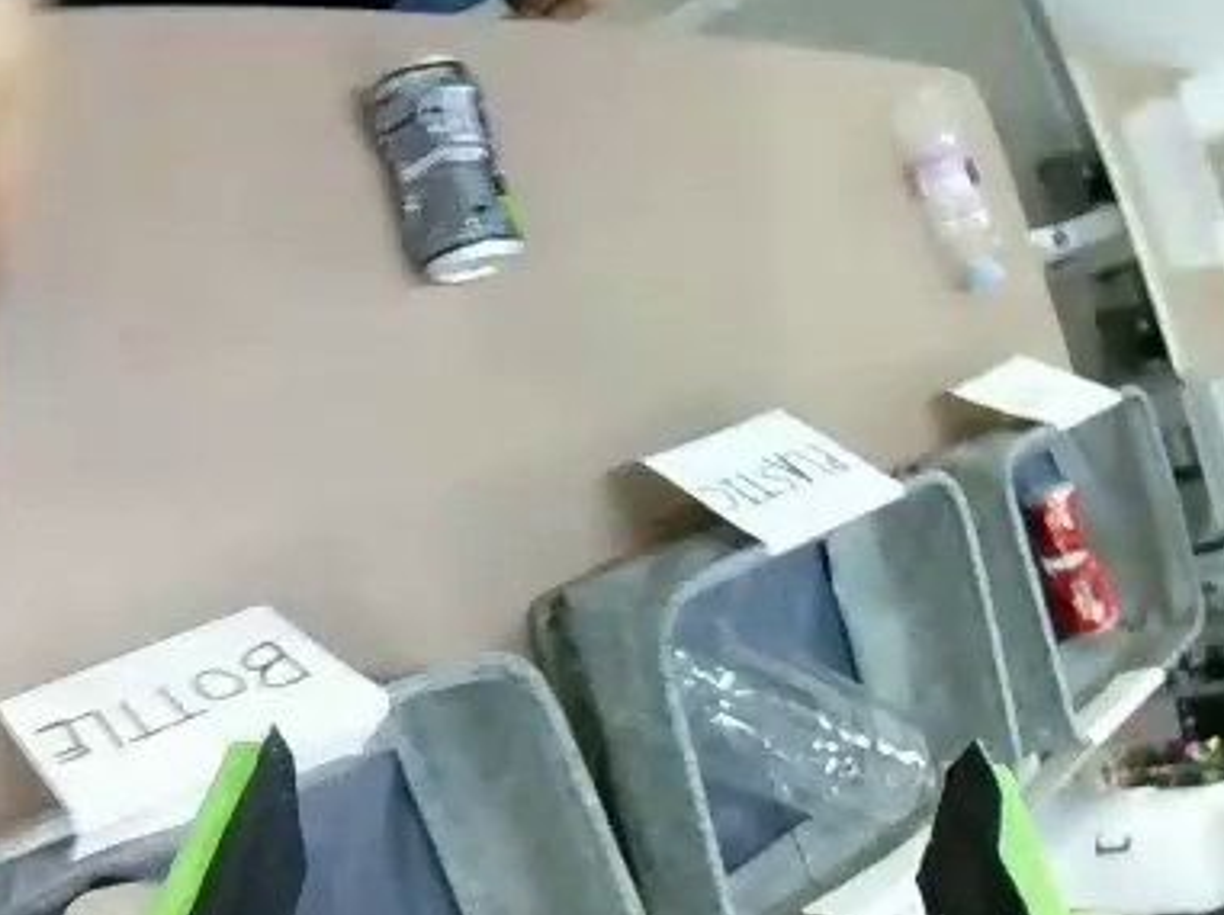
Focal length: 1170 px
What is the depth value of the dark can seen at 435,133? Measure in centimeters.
58.0 centimeters
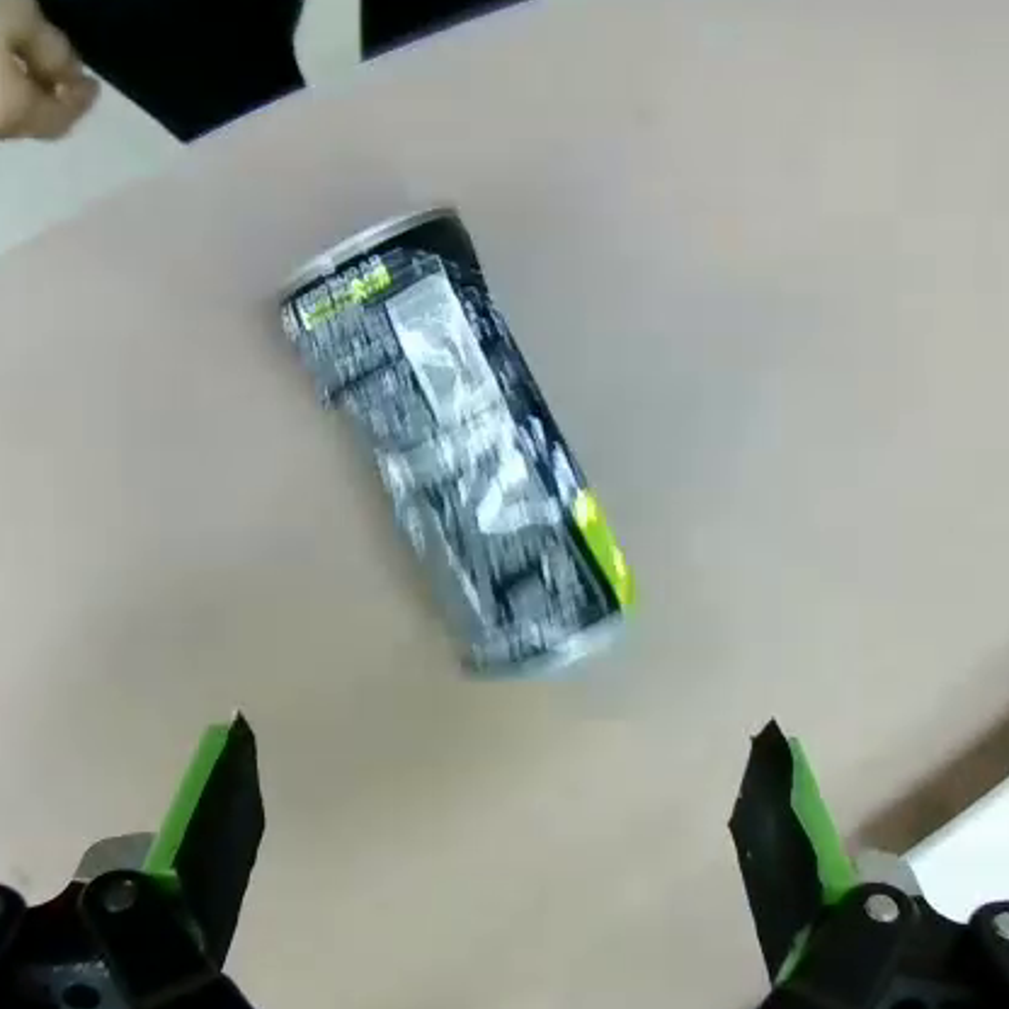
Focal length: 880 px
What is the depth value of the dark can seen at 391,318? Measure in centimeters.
19.6 centimeters
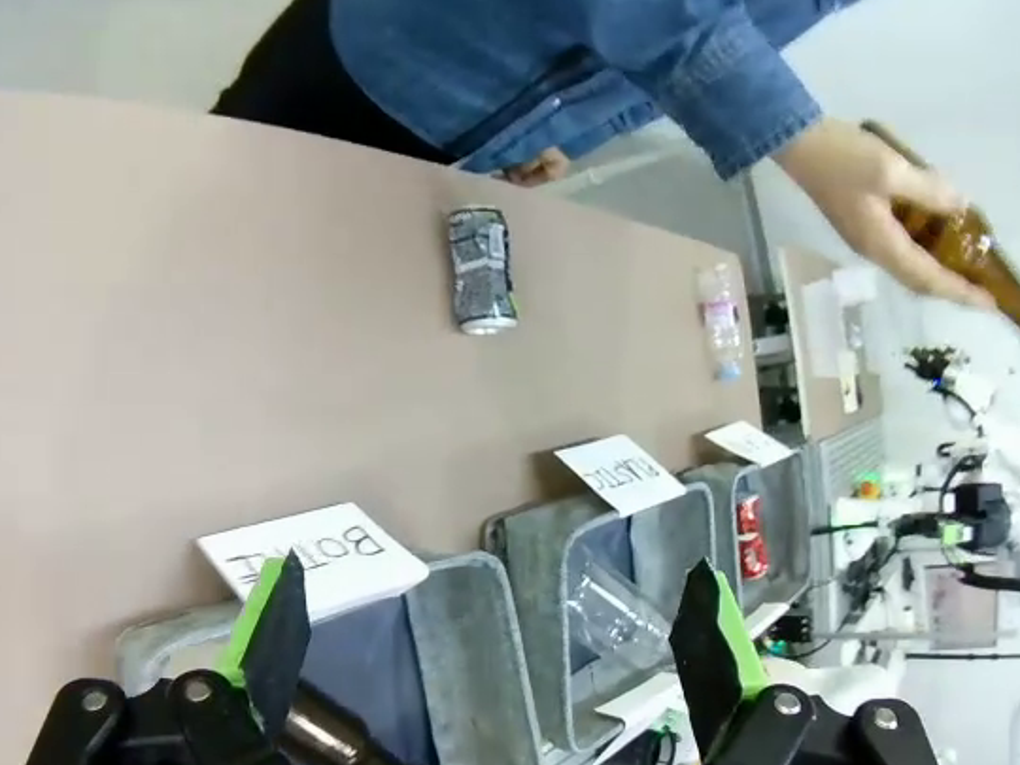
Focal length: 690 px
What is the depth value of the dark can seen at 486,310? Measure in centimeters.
60.4 centimeters
